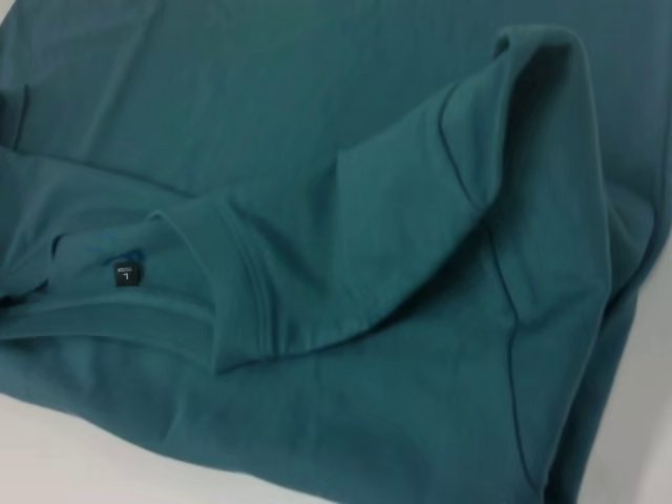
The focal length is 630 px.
Tell which is farther away: the surface at (532, 274) or the surface at (88, 110).
The surface at (88, 110).

Now find how far the surface at (100, 293) is from the surface at (539, 315). Answer in mm. No need to be exact.
235 millimetres.

In this picture, how far from the camera is the surface at (128, 108), in mm? No need to be exact.
431 millimetres.

